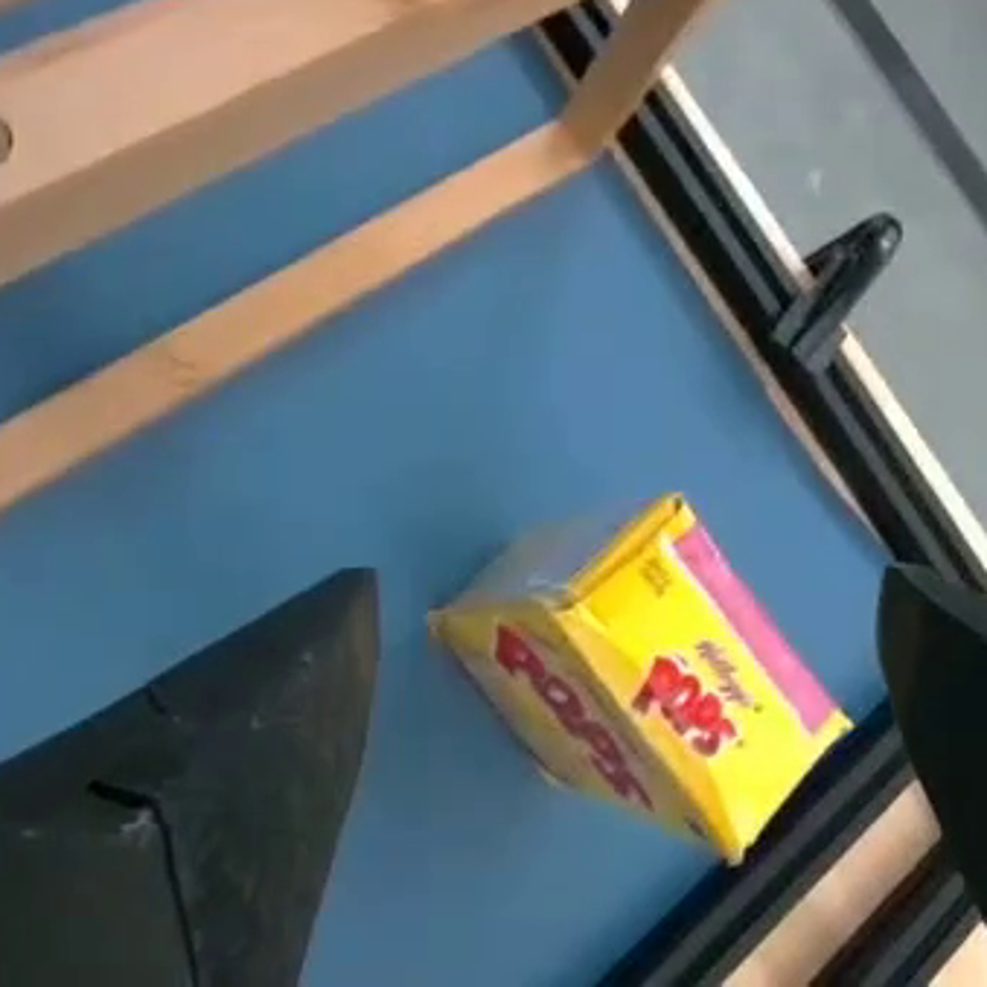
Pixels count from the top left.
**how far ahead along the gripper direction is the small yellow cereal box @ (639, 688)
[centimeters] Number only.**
7.5

